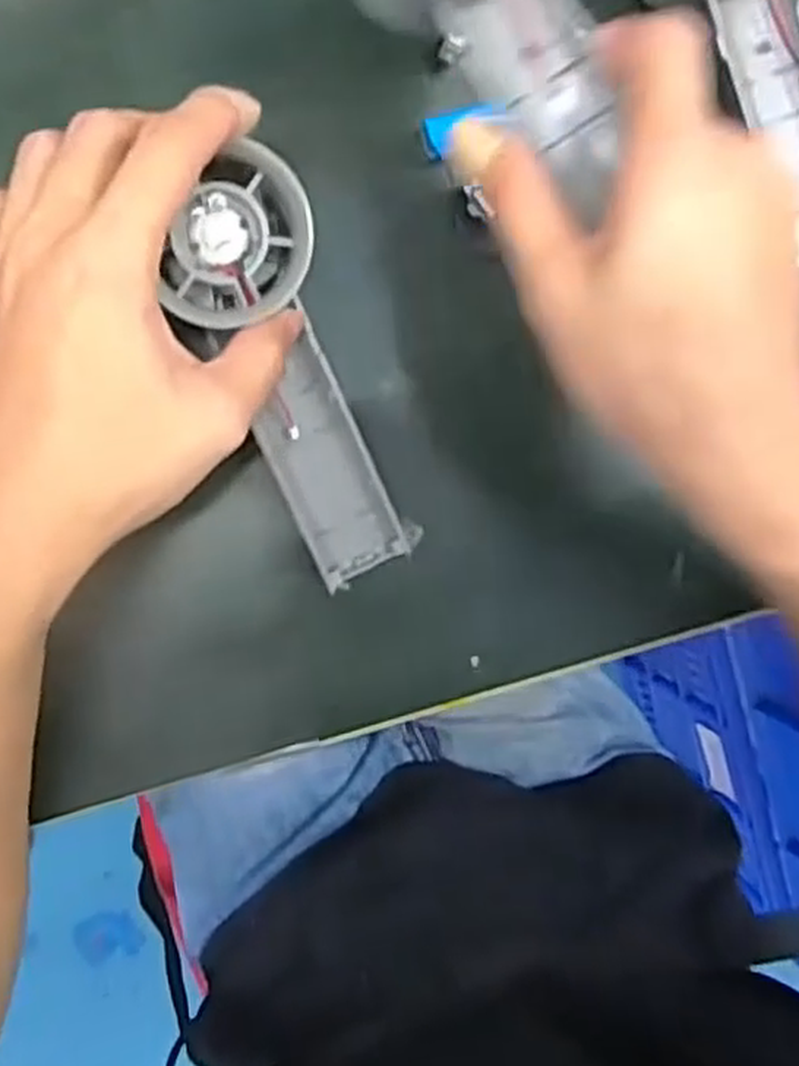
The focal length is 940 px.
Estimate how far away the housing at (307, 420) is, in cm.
33.1
